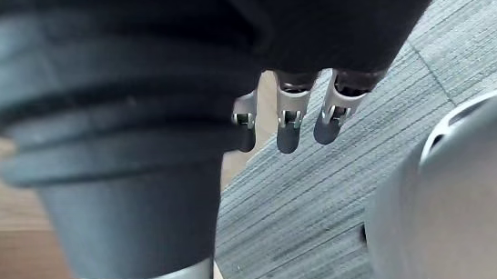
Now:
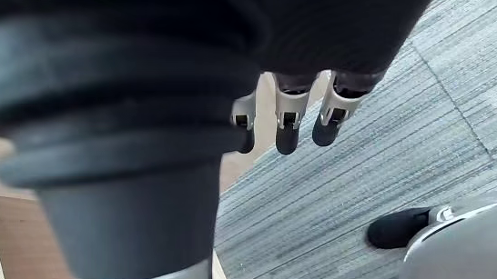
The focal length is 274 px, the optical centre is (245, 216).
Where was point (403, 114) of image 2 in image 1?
[395, 109]
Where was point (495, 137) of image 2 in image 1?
hidden
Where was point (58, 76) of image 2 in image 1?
on the gripper
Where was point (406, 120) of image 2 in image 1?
[398, 115]
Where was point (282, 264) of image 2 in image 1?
[279, 267]
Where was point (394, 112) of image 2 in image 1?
[385, 106]
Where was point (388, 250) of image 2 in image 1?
hidden
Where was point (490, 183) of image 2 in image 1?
hidden
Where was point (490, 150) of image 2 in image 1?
hidden
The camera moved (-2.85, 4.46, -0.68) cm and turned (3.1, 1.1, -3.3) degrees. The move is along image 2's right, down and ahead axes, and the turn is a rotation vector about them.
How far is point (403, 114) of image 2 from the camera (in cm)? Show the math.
Same point in image 1: (395, 109)
Lens distortion: small
With the camera's turn undone = (395, 109) rotated by (-3.1, -1.1, 3.3) degrees = (391, 135)
Disparity in y = 135 - 114 = 21 px
Pixels from centre = 135 - 216 = -81 px
Depth = (focal length * move down - pixels from centre * move ahead) / disparity = (274 * 4.46 - (-81) * (-0.68)) / 21 = (1222.04 - 55.08) / 21 = 1166.96 / 21 = 55.6 cm
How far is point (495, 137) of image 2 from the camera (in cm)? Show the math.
Same point in image 1: hidden, so can't triangulate
Estimated depth ~ 49.6 cm
